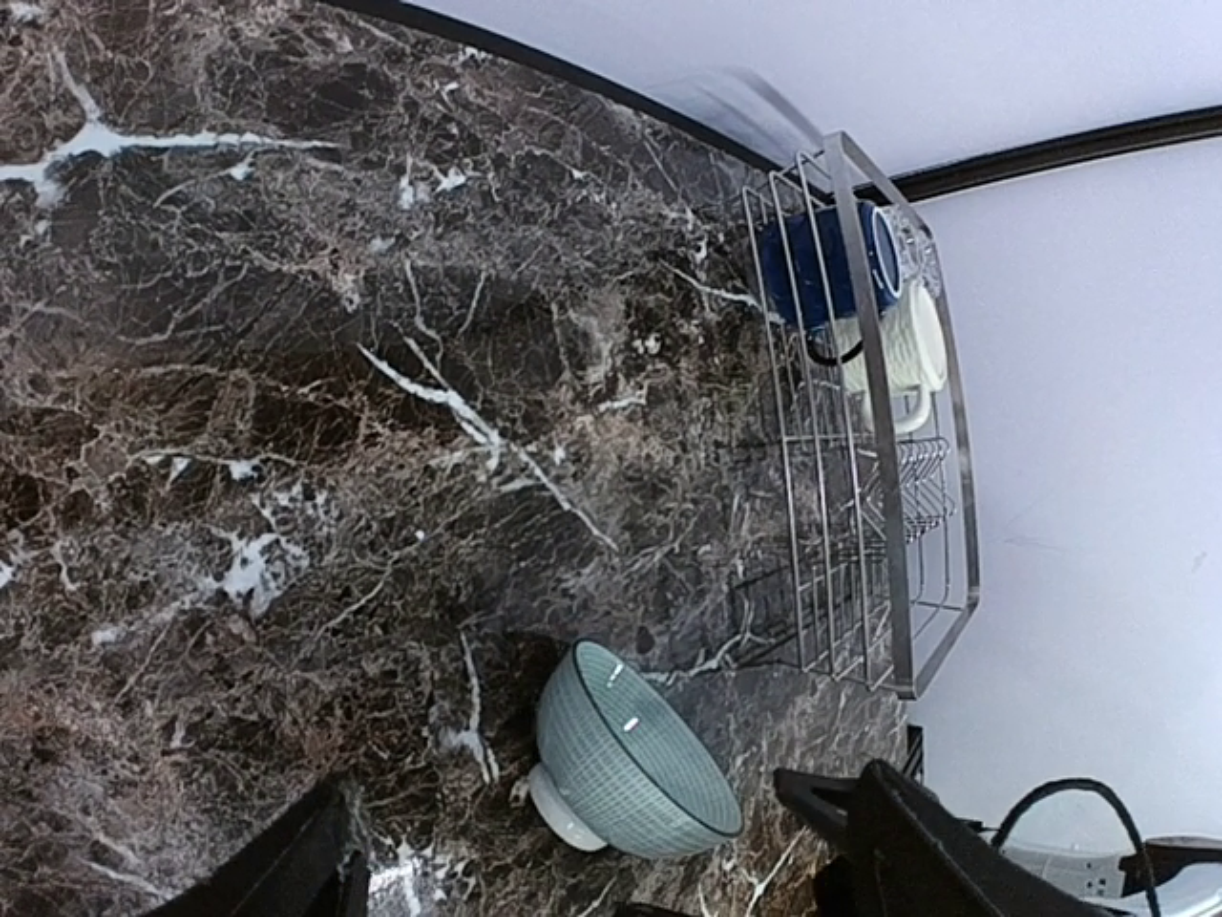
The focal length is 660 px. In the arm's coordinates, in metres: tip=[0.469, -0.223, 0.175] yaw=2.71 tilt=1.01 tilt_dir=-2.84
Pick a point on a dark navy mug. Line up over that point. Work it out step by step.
Dark navy mug: at (881, 256)
Where the gripper would land: (254, 680)
Offset right in the picture ≈ 0.349 m
Offset up in the picture ≈ 0.252 m
Picture right, in the arm's axes = (cos(yaw), sin(yaw)) = (cos(2.71), sin(2.71)) = (-0.908, 0.418)
Picture up, in the arm's axes = (-sin(yaw), cos(yaw)) = (-0.418, -0.908)
Move = offset right · picture right + offset up · picture up = 0.349 · (-0.908, 0.418) + 0.252 · (-0.418, -0.908) = (-0.422, -0.083) m
New position = tip + move = (0.469, -0.223) + (-0.422, -0.083) = (0.047, -0.306) m
Distance to move = √((-0.422)² + (-0.083)²) = 0.430 m
Lined up before the move (within 0.02 m)? 0.430 ≥ 0.02, so no
